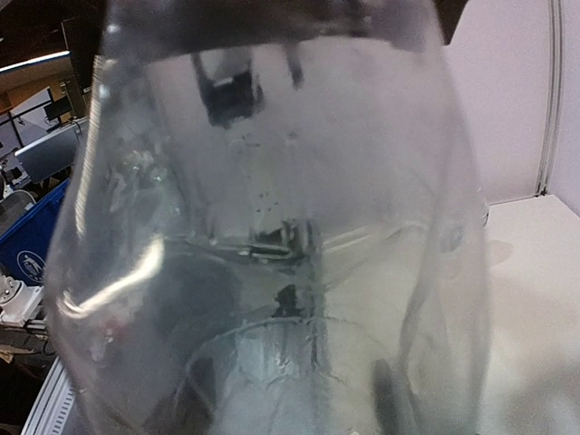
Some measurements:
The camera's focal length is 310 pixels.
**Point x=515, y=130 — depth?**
0.647 m

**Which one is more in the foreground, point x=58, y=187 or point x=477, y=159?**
Point x=477, y=159

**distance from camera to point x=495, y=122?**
0.639 m

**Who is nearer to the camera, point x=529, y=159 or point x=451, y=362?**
Point x=451, y=362

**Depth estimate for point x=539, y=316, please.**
0.405 m

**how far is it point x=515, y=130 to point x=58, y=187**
1.531 m

